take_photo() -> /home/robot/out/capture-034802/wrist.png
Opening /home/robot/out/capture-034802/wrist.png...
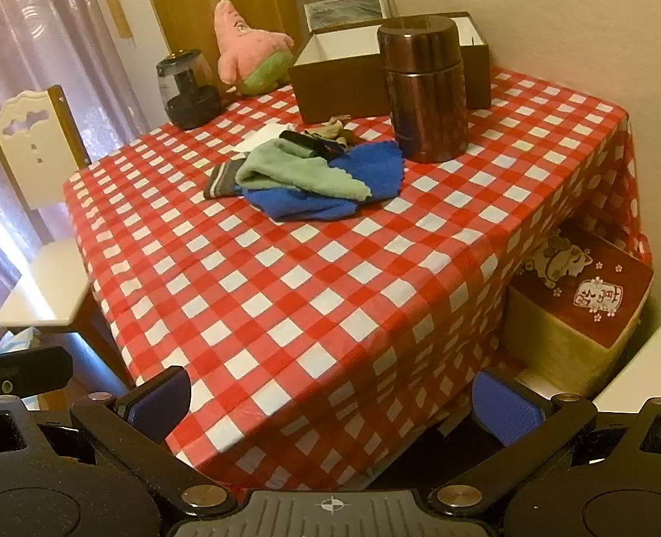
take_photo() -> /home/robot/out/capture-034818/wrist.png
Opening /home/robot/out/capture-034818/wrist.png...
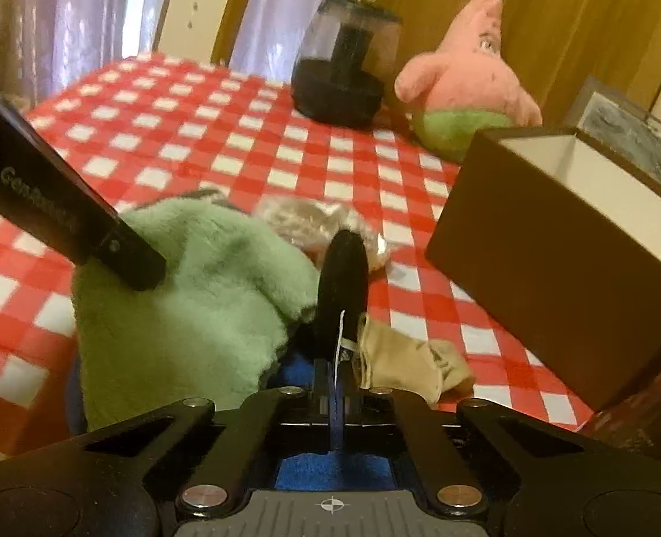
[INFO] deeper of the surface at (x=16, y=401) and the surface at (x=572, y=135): the surface at (x=572, y=135)
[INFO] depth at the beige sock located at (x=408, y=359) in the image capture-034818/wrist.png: 9.0 inches
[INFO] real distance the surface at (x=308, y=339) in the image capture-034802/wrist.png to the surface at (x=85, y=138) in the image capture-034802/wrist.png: 62.9 inches
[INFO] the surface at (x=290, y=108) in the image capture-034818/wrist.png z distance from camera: 21.1 inches
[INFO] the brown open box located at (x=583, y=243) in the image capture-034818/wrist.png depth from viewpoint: 9.5 inches
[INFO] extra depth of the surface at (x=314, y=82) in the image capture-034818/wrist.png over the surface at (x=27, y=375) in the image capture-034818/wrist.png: 12.1 inches
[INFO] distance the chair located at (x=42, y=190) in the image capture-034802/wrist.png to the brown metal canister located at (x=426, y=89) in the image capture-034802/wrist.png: 49.9 inches
